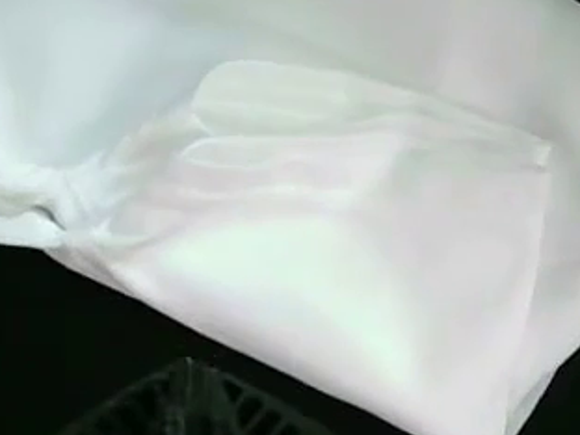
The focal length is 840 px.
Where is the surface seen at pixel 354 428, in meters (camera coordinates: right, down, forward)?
(0.020, 0.064, 0.257)

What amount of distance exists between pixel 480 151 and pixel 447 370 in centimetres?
6.5

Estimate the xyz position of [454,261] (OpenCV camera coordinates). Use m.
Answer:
(0.048, 0.013, 0.251)

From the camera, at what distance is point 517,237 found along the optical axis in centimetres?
25.7

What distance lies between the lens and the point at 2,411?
0.253 metres

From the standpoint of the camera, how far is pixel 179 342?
0.256 m

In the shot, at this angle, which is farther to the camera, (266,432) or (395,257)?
(395,257)

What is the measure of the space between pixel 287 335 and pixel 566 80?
11.4 cm

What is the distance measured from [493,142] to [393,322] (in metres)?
0.062

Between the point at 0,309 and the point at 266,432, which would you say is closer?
the point at 266,432

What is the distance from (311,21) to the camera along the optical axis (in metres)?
0.250

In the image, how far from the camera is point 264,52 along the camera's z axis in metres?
0.244

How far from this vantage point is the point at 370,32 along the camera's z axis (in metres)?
0.252

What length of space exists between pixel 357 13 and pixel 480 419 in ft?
0.403

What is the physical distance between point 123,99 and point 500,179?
0.113 metres

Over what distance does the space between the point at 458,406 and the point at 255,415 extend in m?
0.145

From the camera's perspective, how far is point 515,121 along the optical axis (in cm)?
25.9

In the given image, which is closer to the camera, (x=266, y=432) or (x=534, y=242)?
(x=266, y=432)

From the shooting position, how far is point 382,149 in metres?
0.240

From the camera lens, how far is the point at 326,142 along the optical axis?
23.3cm

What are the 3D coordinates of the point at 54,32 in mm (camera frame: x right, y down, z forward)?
(-66, -52, 236)
